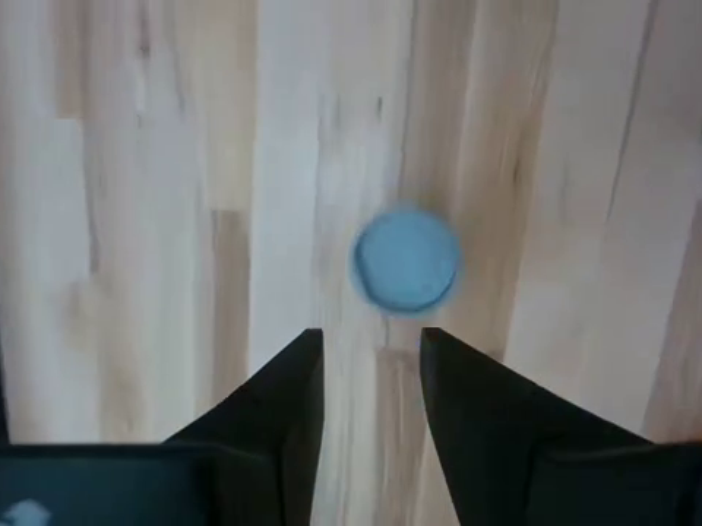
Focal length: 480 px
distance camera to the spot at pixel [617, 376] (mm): 299
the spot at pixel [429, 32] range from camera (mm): 279
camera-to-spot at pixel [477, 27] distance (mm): 274
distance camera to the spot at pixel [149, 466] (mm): 34
